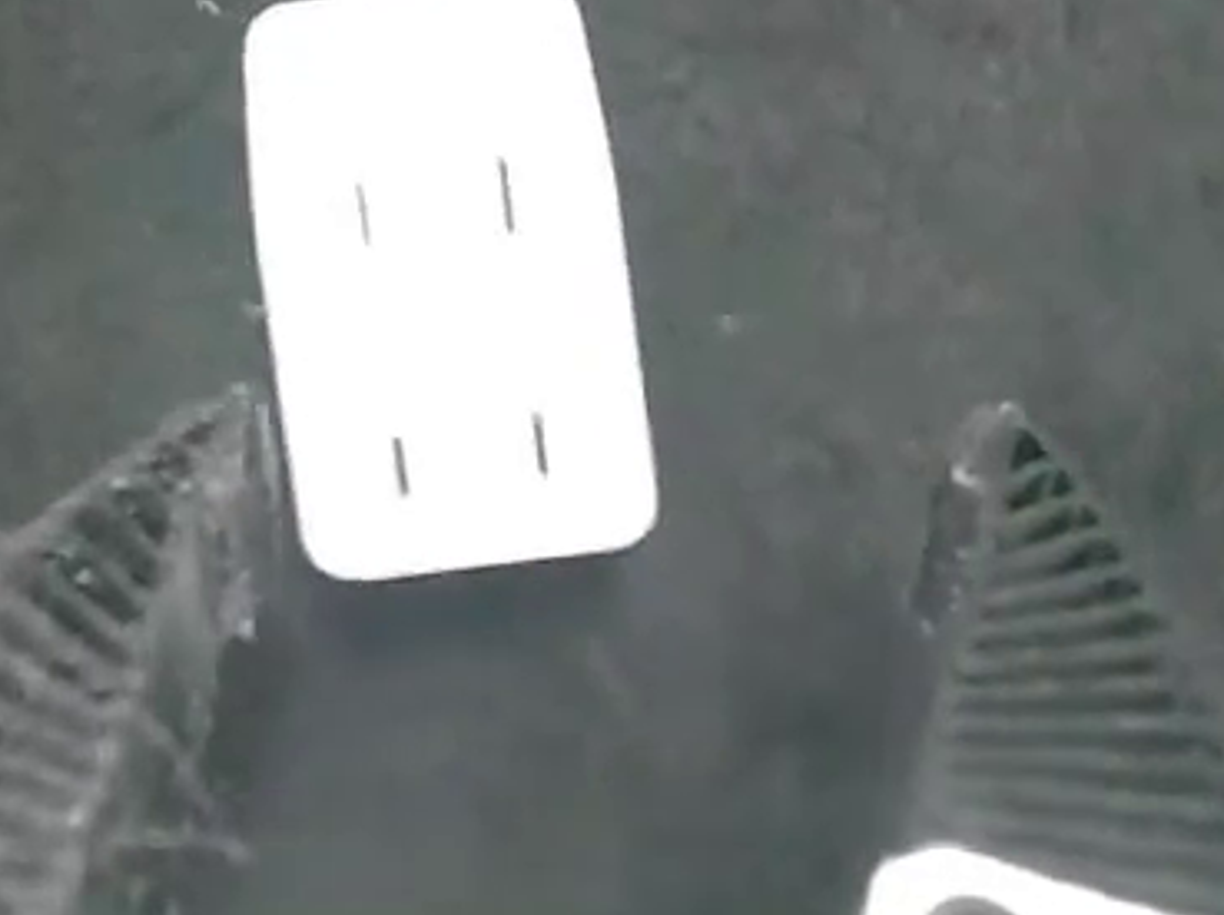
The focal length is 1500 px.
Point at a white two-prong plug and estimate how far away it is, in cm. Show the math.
Location: (426, 124)
Opposite edges: (258, 262), (617, 215)
Size in pixels = √((617 - 258)² + (262 - 215)²) = 362 px
Physical size ≈ 3.1 cm
Distance = focal length × physical size / size in pixels = 1500 × 3.1 / 362 = 12.8 cm
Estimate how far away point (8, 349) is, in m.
0.14
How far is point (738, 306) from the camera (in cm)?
14.6
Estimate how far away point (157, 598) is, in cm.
10.2
